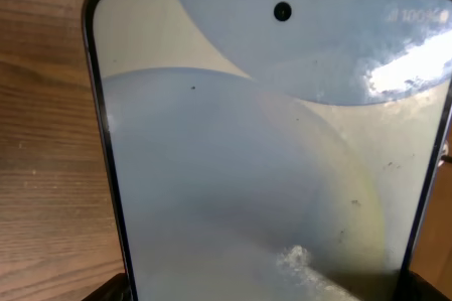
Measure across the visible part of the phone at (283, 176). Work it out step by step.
Actual size ≈ 7.4 cm
Opposite edges: (109, 176), (433, 176)
Apparent size = 433 - 109 = 324 px
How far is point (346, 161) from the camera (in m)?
0.073
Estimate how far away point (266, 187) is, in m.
0.075
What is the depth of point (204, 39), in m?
0.063
